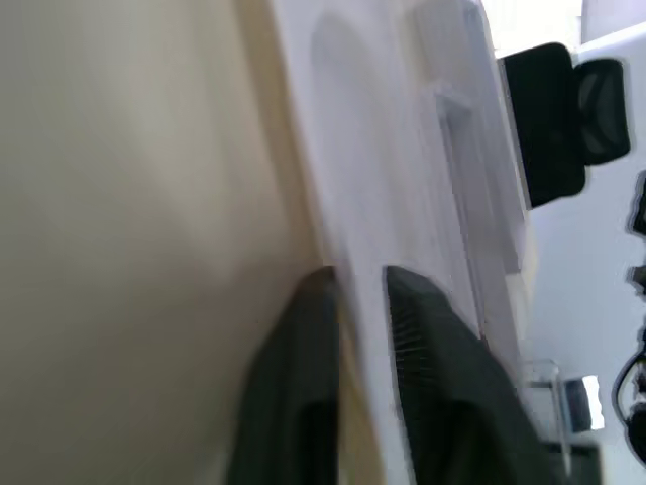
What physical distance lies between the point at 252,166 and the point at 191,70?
2.4 centimetres

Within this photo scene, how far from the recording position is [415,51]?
241 mm

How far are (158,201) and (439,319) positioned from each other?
0.056m

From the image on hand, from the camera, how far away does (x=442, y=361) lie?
6.5 centimetres

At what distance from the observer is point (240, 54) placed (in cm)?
9.6

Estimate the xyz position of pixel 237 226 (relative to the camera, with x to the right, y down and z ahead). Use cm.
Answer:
(-1.9, -0.4, 8.8)

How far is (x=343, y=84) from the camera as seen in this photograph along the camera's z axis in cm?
13.7

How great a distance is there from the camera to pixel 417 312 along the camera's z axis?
7.4cm

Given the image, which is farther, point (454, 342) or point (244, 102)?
point (244, 102)

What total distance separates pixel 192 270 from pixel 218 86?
43 mm

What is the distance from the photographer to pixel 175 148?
0.078 metres

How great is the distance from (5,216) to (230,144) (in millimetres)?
44

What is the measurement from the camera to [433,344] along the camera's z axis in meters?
0.068

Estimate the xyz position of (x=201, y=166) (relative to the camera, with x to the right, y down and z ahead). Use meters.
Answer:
(-0.025, -0.016, 0.082)

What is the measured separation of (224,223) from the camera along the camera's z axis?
85 millimetres

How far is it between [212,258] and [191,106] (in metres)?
0.032

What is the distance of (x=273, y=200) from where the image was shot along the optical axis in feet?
0.319

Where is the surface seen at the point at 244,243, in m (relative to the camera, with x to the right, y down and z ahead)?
(-0.017, 0.000, 0.089)
